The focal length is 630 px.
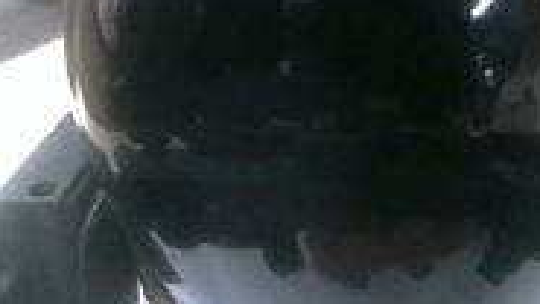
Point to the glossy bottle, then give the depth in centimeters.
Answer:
(372, 24), 4.9 centimeters

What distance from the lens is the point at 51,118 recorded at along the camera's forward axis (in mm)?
345

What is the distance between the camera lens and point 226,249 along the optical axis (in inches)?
2.43

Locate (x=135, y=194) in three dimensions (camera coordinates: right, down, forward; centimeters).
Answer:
(-1.3, 0.4, 6.4)

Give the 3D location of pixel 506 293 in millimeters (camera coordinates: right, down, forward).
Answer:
(23, 14, 62)

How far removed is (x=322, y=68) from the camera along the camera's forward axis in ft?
0.167

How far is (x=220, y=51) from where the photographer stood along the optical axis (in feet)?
0.173

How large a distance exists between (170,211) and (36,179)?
0.079 ft

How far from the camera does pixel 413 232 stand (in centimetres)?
5.7

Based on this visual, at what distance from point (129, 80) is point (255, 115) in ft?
0.041

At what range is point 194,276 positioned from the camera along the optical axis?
0.221ft

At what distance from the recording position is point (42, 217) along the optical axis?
0.073 metres

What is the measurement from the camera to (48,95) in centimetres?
36.4

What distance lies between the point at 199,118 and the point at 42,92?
33.7cm
